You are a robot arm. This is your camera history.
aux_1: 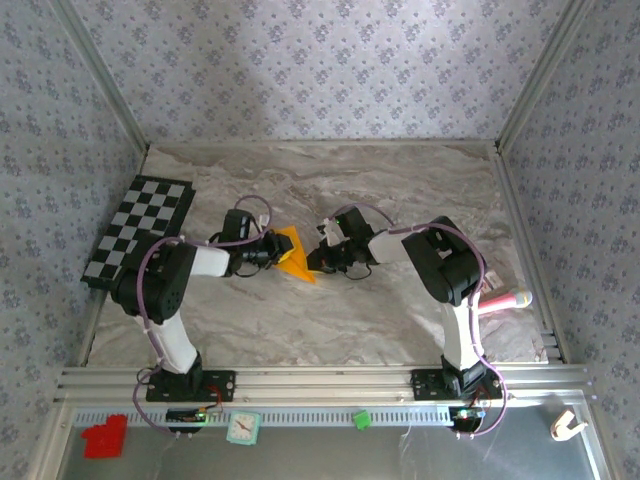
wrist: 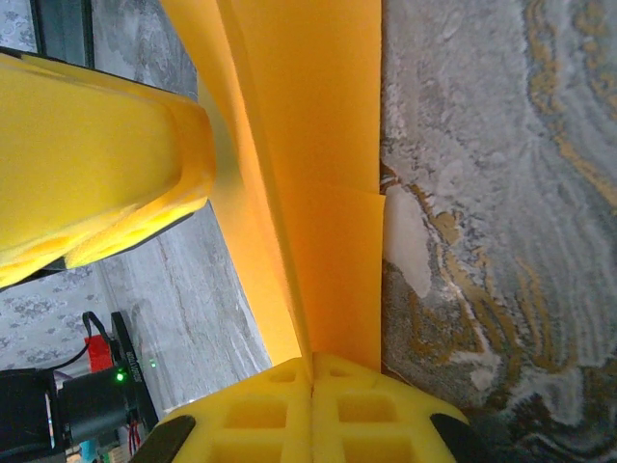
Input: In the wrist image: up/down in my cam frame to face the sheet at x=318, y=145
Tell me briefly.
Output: It has to go up to point at the sheet at x=318, y=145.
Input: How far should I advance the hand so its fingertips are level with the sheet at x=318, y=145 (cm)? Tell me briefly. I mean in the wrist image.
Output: The sheet at x=318, y=145 is 1.5 centimetres ahead.
